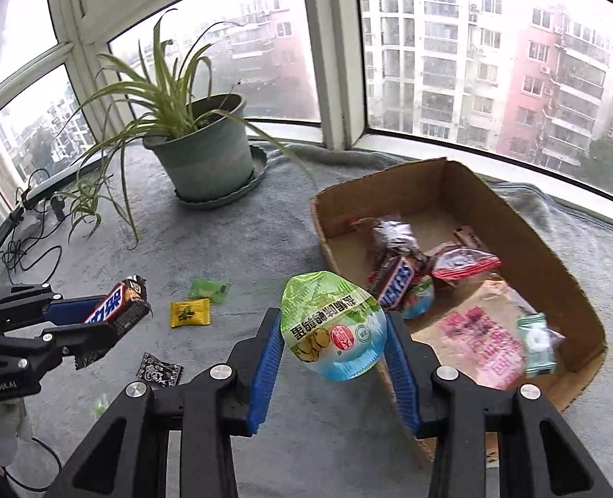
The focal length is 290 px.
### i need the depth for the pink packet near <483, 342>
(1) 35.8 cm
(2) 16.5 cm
2

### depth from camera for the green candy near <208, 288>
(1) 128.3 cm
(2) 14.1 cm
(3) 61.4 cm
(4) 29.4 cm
4

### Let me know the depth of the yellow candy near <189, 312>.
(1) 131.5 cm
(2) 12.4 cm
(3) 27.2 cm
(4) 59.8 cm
3

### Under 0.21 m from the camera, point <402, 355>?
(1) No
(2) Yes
2

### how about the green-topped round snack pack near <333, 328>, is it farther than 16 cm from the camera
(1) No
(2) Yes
1

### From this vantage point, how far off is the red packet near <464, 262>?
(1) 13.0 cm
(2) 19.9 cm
2

